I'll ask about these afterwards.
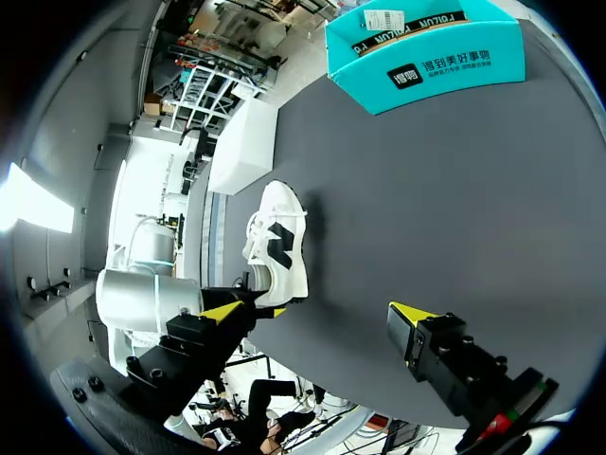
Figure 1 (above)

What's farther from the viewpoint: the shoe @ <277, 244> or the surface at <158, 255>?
The shoe @ <277, 244>.
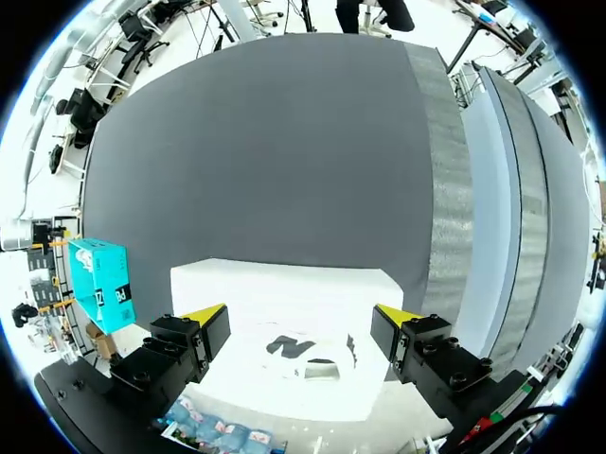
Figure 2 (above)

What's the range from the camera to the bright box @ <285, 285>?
Roughly 27.0 cm.
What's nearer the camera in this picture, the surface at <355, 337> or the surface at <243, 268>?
The surface at <355, 337>.
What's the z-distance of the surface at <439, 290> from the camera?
Roughly 35.8 cm.
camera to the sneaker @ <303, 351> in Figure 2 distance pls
Roughly 33.6 cm.
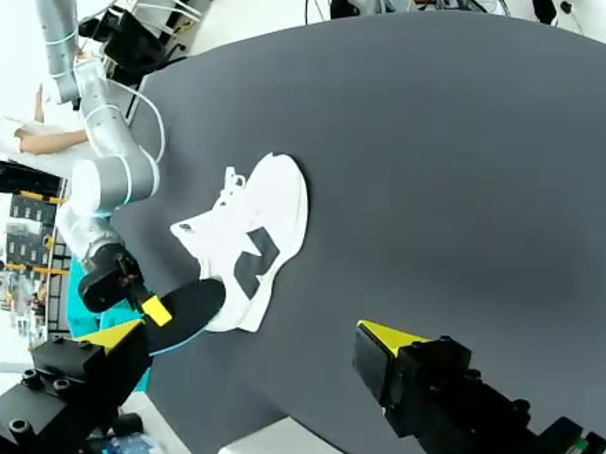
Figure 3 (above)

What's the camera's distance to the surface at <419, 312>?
Roughly 32.5 cm.
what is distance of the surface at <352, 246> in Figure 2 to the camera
Roughly 38.5 cm.
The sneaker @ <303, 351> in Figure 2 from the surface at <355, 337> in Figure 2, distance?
Roughly 13.7 cm.
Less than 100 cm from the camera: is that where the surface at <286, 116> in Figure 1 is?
Yep.
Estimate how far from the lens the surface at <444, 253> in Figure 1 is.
Roughly 28.2 cm.
